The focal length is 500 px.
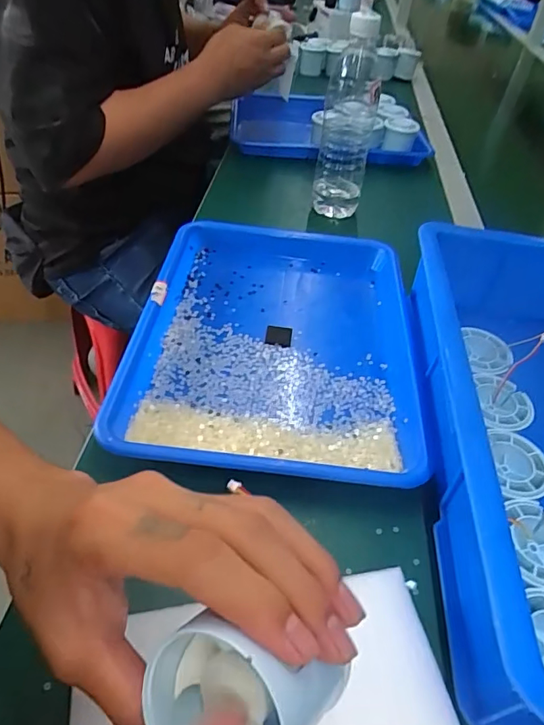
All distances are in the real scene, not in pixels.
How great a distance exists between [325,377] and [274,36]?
50.4cm

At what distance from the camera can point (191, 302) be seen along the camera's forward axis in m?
0.508

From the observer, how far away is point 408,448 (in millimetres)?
389

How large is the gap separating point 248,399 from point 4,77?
1.542 feet

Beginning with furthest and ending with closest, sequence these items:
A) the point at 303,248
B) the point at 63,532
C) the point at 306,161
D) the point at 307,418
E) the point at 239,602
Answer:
the point at 306,161, the point at 303,248, the point at 307,418, the point at 63,532, the point at 239,602

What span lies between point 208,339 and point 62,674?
323 mm

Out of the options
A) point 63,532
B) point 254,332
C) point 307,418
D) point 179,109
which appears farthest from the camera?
point 179,109

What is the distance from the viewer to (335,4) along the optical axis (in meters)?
0.921

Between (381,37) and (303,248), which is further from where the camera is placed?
(381,37)

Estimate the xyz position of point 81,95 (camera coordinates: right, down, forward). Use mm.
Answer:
(-218, -307, 570)

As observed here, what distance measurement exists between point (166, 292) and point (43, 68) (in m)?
0.308

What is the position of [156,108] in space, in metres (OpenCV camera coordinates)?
(-0.152, -0.337, 0.657)

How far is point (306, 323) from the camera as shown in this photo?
19.82 inches

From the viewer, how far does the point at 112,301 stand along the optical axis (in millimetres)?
799

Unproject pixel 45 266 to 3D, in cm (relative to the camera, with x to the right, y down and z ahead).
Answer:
(-37.6, -16.0, 82.6)

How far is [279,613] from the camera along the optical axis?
0.153 meters

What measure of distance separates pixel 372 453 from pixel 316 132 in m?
0.570

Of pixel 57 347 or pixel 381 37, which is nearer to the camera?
pixel 381 37

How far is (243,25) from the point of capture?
0.666 m

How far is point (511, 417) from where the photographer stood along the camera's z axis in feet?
1.160

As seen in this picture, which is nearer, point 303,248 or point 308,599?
point 308,599

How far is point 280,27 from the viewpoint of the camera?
2.206 feet
